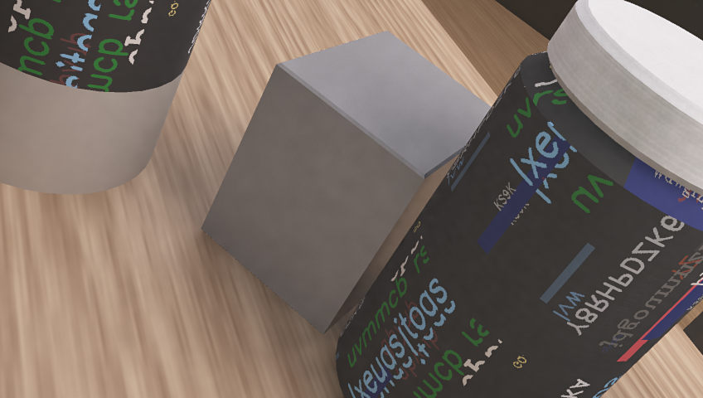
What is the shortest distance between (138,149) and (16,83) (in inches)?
1.82

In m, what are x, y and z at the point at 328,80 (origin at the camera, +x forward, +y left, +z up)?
(0.218, 0.007, 0.034)

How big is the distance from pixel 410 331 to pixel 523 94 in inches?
2.61

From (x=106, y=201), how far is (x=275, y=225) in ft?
0.182

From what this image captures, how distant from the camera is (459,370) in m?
0.185

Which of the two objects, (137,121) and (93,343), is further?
(137,121)

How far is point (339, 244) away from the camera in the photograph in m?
0.223

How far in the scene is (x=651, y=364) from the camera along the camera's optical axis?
310mm

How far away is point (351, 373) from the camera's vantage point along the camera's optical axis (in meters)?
0.213

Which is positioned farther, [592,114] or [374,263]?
[374,263]

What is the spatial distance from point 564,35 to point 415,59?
3.81 inches

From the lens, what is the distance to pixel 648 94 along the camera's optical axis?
0.146 metres

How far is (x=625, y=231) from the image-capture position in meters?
0.155

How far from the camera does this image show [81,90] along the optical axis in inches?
8.31

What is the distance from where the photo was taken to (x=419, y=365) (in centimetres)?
19.2

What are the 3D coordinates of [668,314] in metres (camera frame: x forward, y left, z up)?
(0.171, -0.071, -0.026)

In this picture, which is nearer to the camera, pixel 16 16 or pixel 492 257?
pixel 492 257

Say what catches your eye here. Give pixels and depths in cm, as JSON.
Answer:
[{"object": "block", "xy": [339, 170], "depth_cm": 21.4}]
